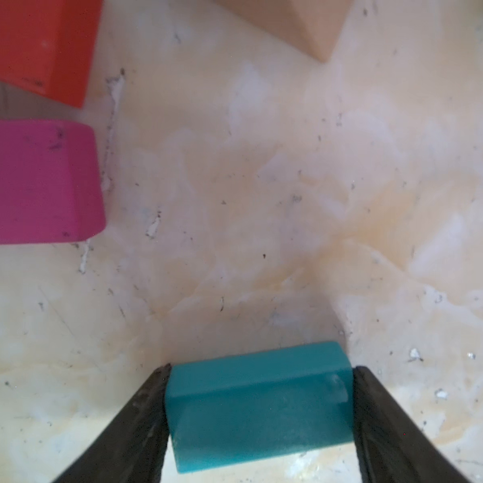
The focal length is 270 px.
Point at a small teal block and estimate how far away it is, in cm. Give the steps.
Pixel: (264, 405)
Endpoints: (168, 421), (352, 388)
Apparent size = √((352 − 168)² + (421 − 388)²) = 187 px
Real size ≈ 6.0 cm
Depth = focal length × real size ÷ apparent size = 270 × 6.0 ÷ 187 = 8.7 cm
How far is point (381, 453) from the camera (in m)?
0.07
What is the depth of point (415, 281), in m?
0.10
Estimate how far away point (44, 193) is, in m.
0.07
